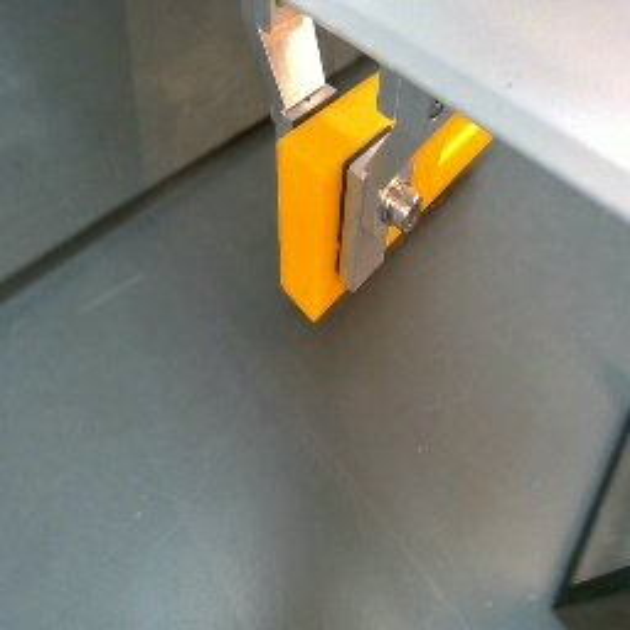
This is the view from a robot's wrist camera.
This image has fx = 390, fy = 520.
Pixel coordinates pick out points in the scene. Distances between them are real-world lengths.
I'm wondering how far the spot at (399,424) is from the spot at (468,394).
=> ~3.2 centimetres
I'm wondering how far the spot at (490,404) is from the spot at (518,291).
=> ~5.2 centimetres
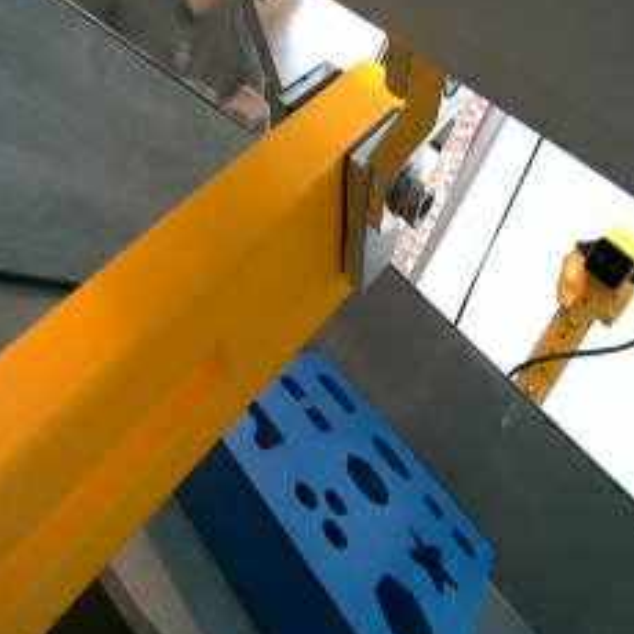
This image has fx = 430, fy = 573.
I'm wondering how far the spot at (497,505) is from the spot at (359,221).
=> ~44.9 centimetres
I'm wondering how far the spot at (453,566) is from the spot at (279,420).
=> ~16.3 centimetres
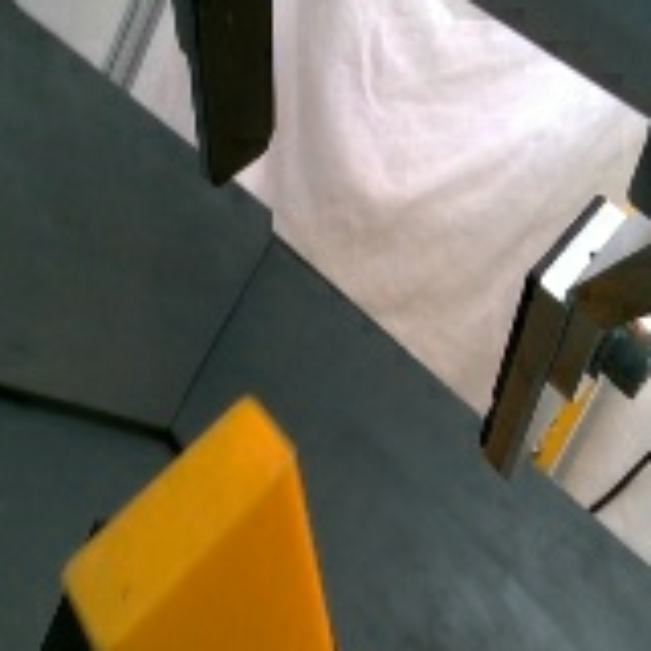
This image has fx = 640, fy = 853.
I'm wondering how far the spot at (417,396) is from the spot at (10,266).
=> ~31.1 centimetres
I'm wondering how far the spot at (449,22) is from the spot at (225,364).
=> ~37.4 centimetres
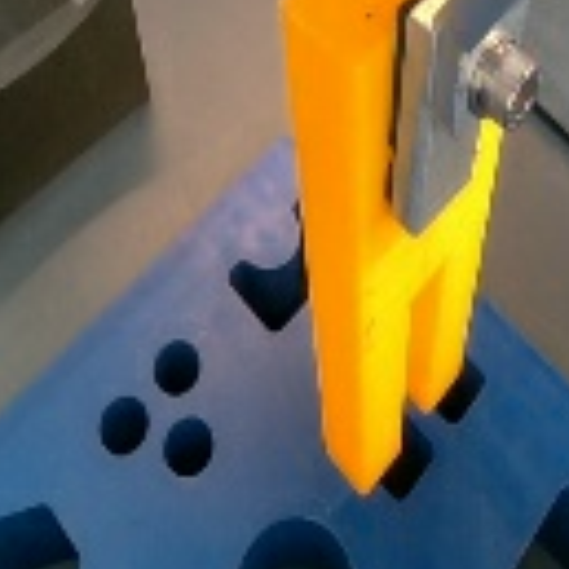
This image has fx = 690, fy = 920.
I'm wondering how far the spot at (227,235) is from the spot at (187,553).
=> ~10.5 centimetres
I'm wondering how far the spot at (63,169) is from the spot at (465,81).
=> ~31.4 centimetres
